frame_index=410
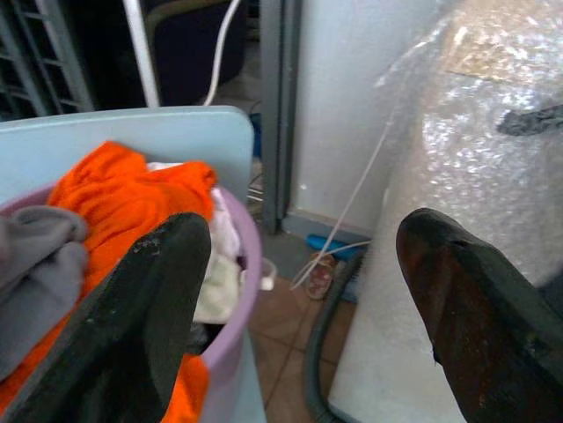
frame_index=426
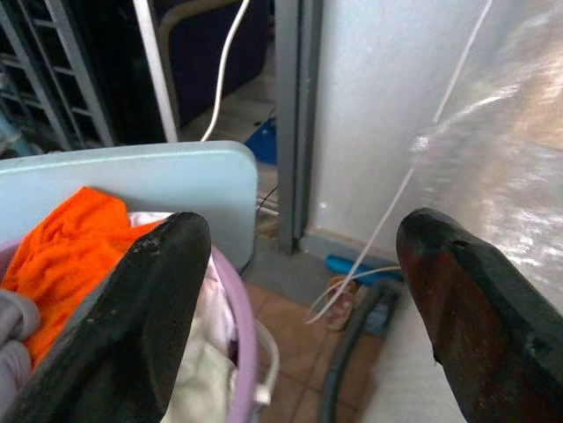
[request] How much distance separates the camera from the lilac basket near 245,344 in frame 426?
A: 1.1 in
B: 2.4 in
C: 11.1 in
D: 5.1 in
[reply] C
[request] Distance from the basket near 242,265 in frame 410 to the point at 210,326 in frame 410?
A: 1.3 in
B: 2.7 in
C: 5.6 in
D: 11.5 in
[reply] B
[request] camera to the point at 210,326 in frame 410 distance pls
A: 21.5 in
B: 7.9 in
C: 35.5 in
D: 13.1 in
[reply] D
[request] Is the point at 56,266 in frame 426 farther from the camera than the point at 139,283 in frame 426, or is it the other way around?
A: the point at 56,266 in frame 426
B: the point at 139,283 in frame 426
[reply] A
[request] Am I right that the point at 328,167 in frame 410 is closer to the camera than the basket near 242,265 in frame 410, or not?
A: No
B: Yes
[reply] A
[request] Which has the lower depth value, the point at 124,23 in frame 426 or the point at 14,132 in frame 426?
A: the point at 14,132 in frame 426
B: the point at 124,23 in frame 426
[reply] B
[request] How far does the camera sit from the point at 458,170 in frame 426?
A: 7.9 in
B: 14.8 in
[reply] A
